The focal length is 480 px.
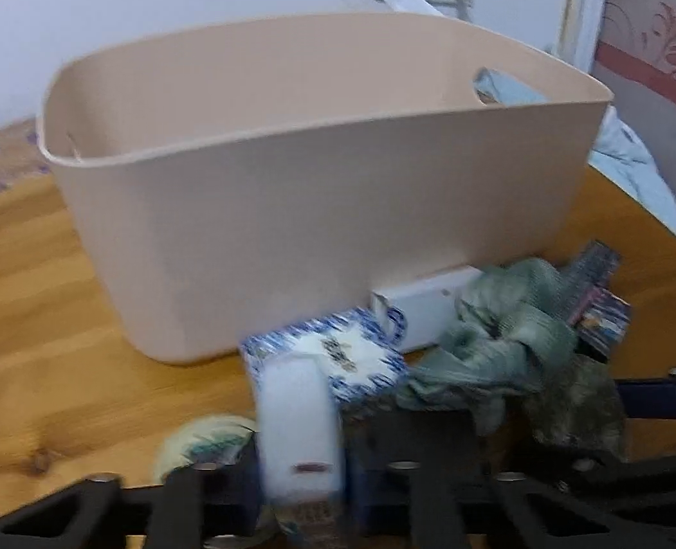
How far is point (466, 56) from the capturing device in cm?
33.9

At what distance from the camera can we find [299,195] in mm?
166

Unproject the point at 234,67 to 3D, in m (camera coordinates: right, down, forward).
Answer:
(-0.070, -0.149, 0.313)

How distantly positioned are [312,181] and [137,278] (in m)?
0.07

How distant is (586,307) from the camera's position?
230mm

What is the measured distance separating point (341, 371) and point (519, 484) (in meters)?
0.11

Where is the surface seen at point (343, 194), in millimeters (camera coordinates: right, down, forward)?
(2, -29, 173)

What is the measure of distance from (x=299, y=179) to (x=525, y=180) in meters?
0.12

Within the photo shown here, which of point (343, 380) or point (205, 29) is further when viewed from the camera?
point (205, 29)

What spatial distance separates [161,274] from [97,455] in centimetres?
8.9

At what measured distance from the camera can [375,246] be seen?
201mm

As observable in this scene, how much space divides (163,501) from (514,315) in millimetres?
143

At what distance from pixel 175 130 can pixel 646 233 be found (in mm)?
375

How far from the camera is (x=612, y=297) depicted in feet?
0.78

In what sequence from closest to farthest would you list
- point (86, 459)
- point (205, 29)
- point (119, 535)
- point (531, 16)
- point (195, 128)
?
point (119, 535) → point (86, 459) → point (205, 29) → point (195, 128) → point (531, 16)

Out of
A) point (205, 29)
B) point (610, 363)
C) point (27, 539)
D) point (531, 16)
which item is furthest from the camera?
point (531, 16)

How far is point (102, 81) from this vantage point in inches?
10.60

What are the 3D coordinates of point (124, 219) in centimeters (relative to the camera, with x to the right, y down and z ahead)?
(-7.0, -2.0, 14.7)

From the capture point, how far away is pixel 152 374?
0.704 ft

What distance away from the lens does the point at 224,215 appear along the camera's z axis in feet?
0.52

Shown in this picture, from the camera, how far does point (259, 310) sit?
7.89 inches

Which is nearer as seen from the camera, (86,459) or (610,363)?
(86,459)

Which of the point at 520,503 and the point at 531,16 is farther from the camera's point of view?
the point at 531,16
